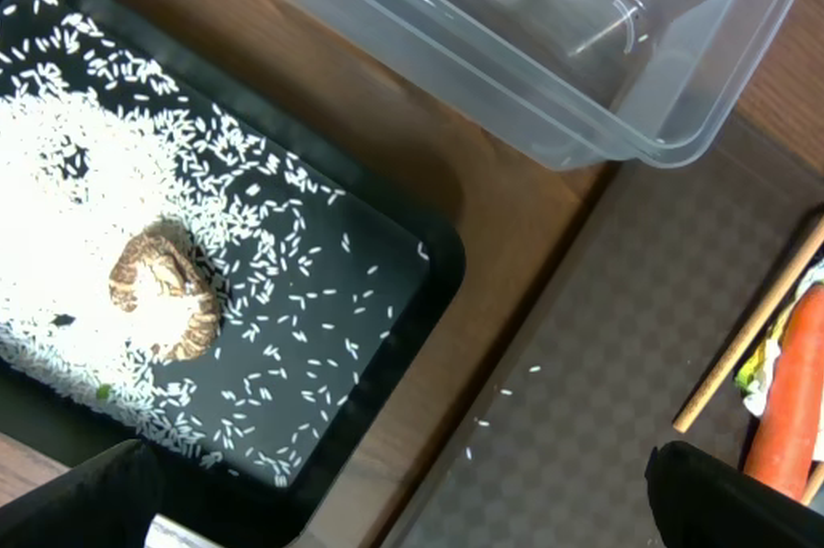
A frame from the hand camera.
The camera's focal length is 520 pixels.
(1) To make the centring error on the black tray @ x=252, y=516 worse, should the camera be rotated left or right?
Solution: right
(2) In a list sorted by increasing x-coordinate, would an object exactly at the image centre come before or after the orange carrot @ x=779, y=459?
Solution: before
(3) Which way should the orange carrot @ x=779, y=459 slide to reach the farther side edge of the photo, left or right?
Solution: left
